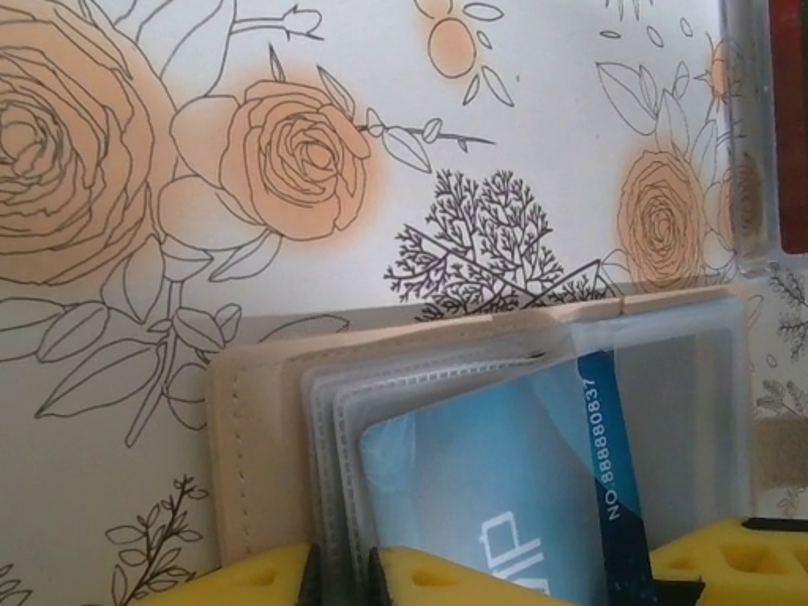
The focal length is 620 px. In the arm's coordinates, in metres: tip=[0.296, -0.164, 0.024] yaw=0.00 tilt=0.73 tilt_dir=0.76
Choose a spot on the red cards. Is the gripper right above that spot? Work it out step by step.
Red cards: pixel (804, 93)
Spot straight below the gripper: (347, 573)
Offset right in the image ~ 0.144 m
Offset up in the image ~ 0.103 m
Image right, in the arm's axes = (cos(yaw), sin(yaw)) = (cos(0.00), sin(0.00)) = (1.000, 0.000)
Image up, in the arm's axes = (-sin(yaw), cos(yaw)) = (0.000, 1.000)
Move = offset right * image right + offset up * image up = 0.144 * (1.000, 0.000) + 0.103 * (0.000, 1.000) = (0.144, 0.103) m
New position = tip + move = (0.296, -0.164) + (0.144, 0.103) = (0.440, -0.061) m
Length of the move = sqrt(0.144**2 + 0.103**2) = 0.177 m
Lined up (within 0.02 m)? 0.177 >= 0.02, so no
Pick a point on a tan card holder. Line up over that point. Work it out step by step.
Tan card holder: pixel (248, 444)
Spot straight below the gripper: (347, 573)
Offset right in the image ~ -0.013 m
Offset up in the image ~ 0.020 m
Image right, in the arm's axes = (cos(yaw), sin(yaw)) = (cos(0.00), sin(0.00)) = (1.000, 0.000)
Image up, in the arm's axes = (-sin(yaw), cos(yaw)) = (0.000, 1.000)
Move = offset right * image right + offset up * image up = -0.013 * (1.000, 0.000) + 0.020 * (0.000, 1.000) = (-0.013, 0.020) m
New position = tip + move = (0.296, -0.164) + (-0.013, 0.020) = (0.283, -0.144) m
Length of the move = sqrt((-0.013)**2 + 0.020**2) = 0.024 m
Lined up to begin with (within 0.02 m)? 0.024 >= 0.02, so no
